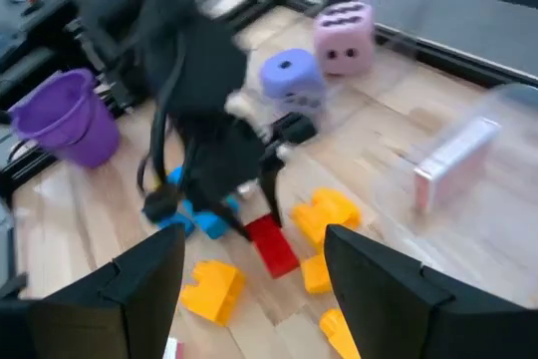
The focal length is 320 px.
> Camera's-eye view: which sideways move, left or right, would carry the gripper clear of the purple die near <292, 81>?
left
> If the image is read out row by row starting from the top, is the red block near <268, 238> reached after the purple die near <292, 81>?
yes
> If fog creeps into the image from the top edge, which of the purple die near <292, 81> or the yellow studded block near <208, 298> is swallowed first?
the purple die
